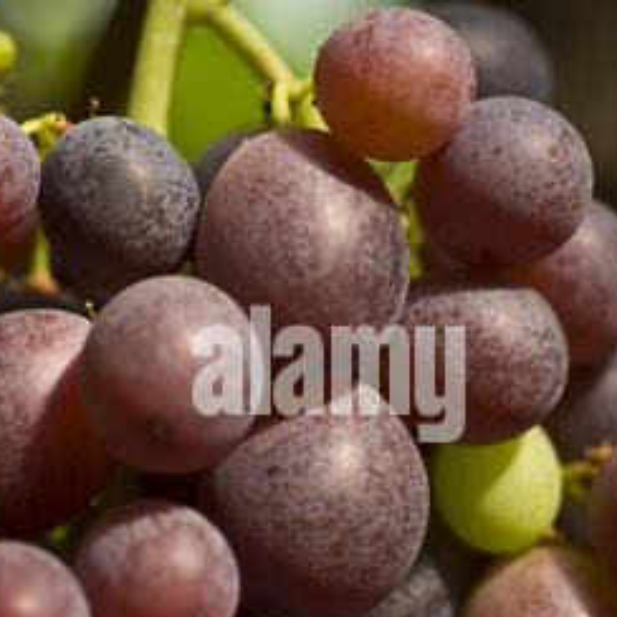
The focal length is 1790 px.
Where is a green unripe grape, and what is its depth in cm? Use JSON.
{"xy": [499, 491], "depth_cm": 16.9}
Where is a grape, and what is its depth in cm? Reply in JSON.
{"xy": [322, 512], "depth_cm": 14.7}
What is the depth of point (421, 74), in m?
0.153
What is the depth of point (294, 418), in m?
0.151
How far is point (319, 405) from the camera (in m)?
0.152
